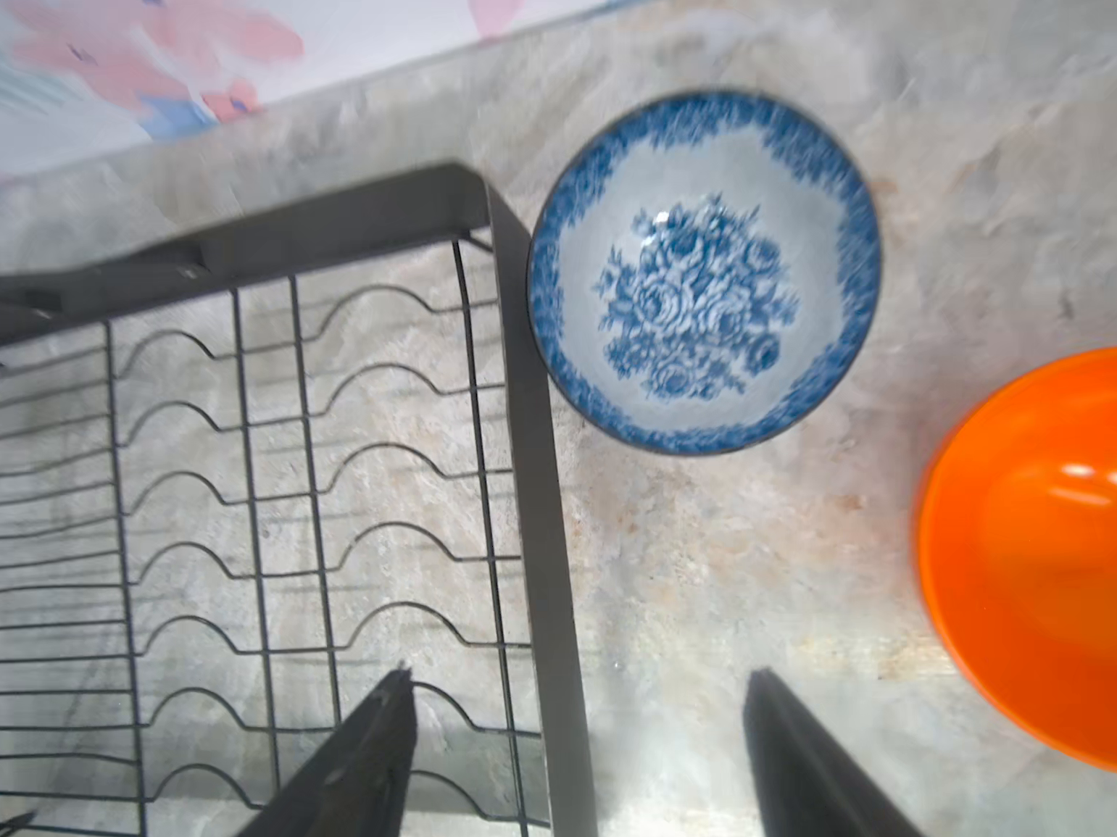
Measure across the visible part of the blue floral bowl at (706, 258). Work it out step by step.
Physical size ~ 12.1 cm
Edge pixels: (529, 272), (879, 272)
Apparent size = 879 - 529 = 350 px
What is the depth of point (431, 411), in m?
0.245
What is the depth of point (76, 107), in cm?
29.3
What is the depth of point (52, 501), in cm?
30.4
